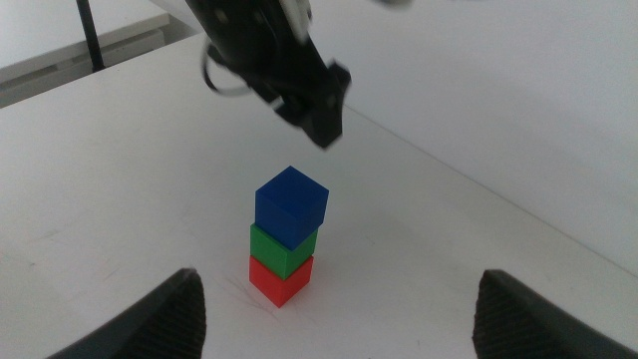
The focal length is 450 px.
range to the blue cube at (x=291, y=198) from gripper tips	297 mm
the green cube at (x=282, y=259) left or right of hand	left
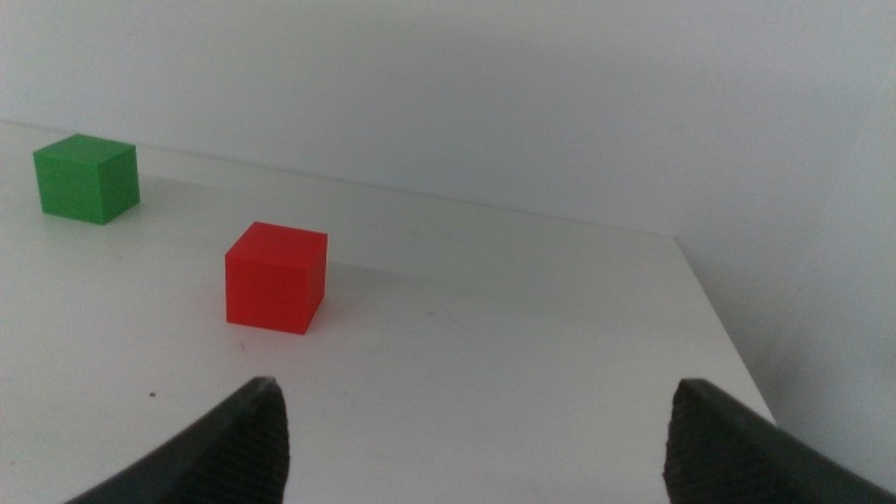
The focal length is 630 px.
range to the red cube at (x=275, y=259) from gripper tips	299 mm
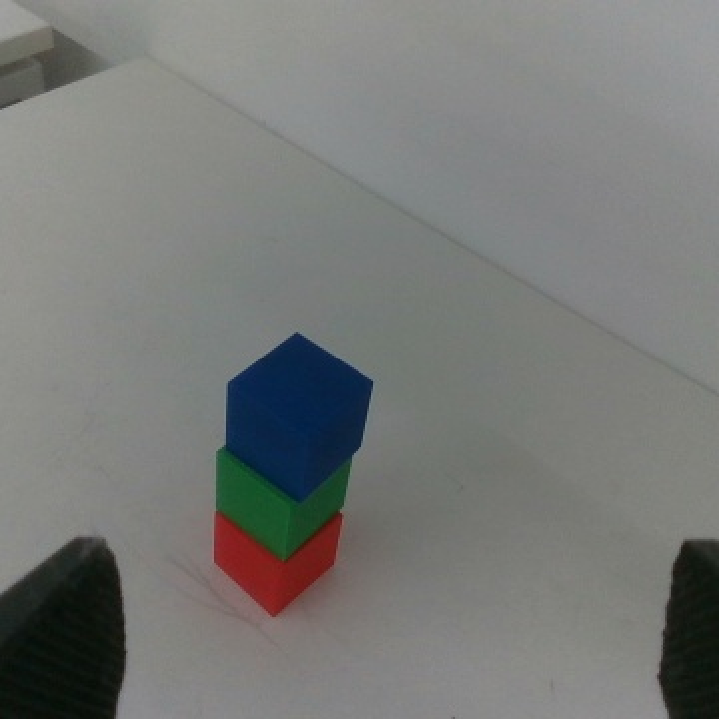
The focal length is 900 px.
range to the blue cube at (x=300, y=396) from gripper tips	297 mm
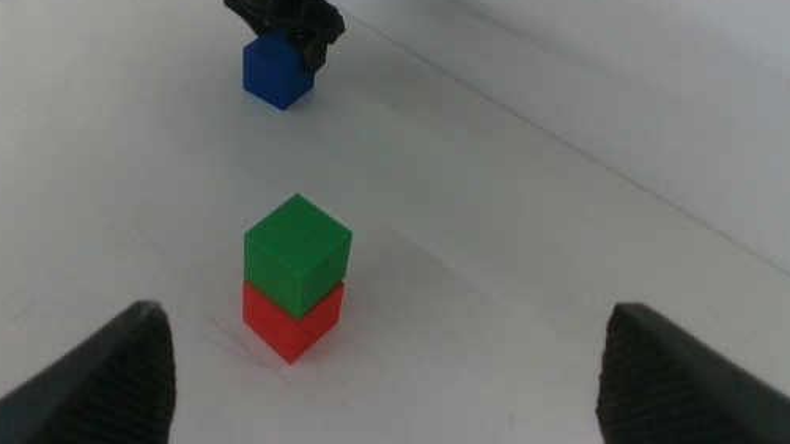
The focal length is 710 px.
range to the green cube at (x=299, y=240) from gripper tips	333 mm
